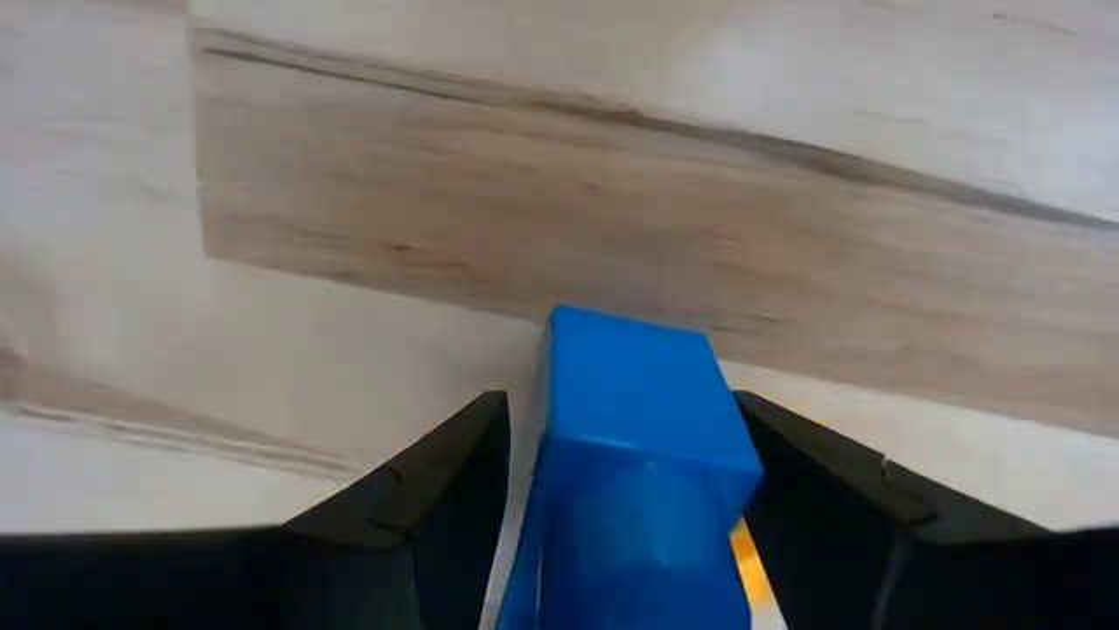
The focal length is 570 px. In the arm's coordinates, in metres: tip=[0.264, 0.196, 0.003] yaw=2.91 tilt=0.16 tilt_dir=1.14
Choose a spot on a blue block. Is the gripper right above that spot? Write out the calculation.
Blue block: pixel (647, 475)
Spot straight below the gripper: (622, 370)
Gap right in the image ≈ 0.001 m
Gap up in the image ≈ 0.012 m (measured parallel to the ground, though from here the point appears below the landing spot)
Image right, in the arm's axes = (cos(yaw), sin(yaw)) = (cos(2.91), sin(2.91)) = (-0.973, 0.230)
Image up, in the arm's axes = (-sin(yaw), cos(yaw)) = (-0.230, -0.973)
Move = gap right * image right + gap up * image up = 0.001 * (-0.973, 0.230) + 0.012 * (-0.230, -0.973) = (-0.004, -0.011) m
Target = tip + move = (0.264, 0.196) + (-0.004, -0.011) = (0.260, 0.185) m
Distance to move = sqrt((-0.004)^2 + (-0.011)^2) = 0.012 m
Lined up (within 0.02 m)? 0.012 < 0.02, so yes
